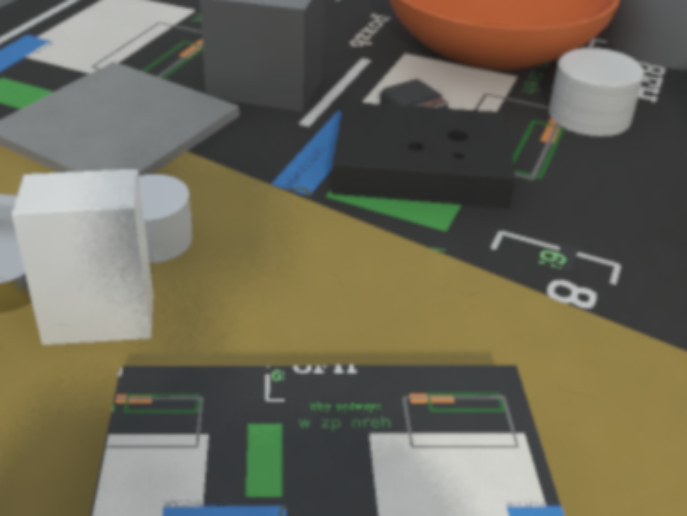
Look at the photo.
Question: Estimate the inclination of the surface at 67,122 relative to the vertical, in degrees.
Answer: 90 deg

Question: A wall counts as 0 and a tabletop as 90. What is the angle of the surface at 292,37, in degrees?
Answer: 0 deg

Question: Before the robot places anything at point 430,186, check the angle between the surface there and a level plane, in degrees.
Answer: 90 deg

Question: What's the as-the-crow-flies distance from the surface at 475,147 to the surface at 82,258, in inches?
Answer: 7.5in

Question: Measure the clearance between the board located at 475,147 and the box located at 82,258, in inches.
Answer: 4.0in

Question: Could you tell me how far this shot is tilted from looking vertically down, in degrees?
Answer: 50 deg

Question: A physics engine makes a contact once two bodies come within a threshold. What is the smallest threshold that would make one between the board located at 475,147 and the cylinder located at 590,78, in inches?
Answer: 1.4in

